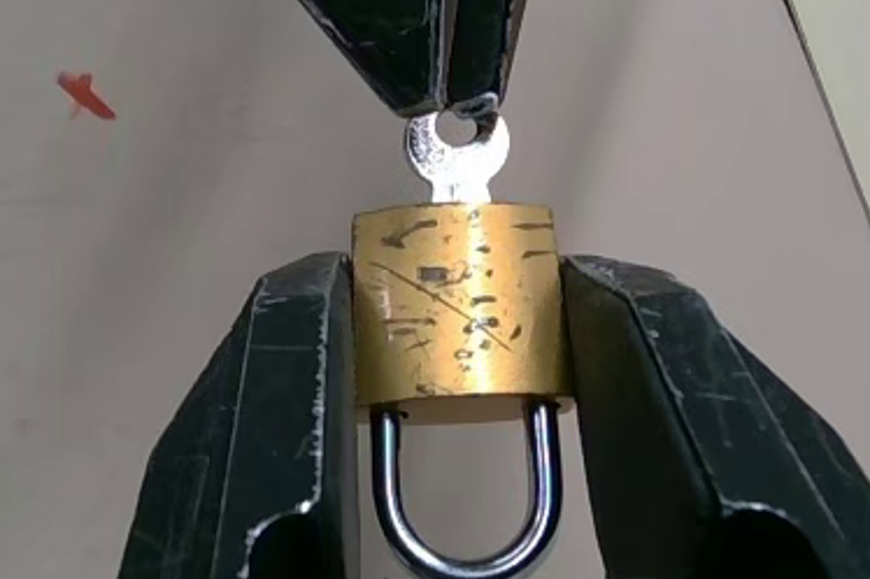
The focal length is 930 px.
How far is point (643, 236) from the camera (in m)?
0.24
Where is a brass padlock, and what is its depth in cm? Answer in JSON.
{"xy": [457, 310], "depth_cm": 9.4}
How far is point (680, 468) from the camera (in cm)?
6.6
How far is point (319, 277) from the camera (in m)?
0.09
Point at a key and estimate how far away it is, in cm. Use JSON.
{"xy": [457, 156], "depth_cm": 10.7}
